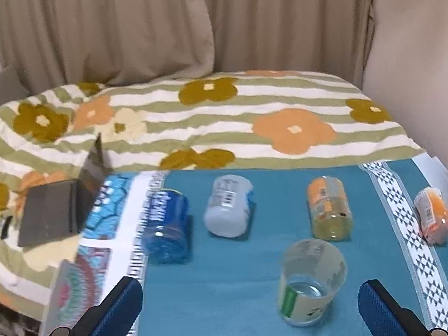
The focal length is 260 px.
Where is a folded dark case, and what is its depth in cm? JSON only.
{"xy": [53, 211], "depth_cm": 62.6}
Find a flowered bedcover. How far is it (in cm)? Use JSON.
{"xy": [295, 129], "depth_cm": 87.3}
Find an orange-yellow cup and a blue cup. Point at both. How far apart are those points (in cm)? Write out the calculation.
Orange-yellow cup: pixel (329, 210), depth ≈ 33.4 cm
Blue cup: pixel (167, 226), depth ≈ 31.5 cm
Gap across the image ≈ 21.1 cm
Depth gap = 33.4 - 31.5 = 1.9 cm
Total distance = sqrt(gap across the image^2 + depth gap^2) = sqrt(21.1^2 + 1.9^2) = 21.2 cm
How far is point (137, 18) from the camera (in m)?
0.937
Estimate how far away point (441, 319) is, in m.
0.272
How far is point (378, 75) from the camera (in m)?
1.145
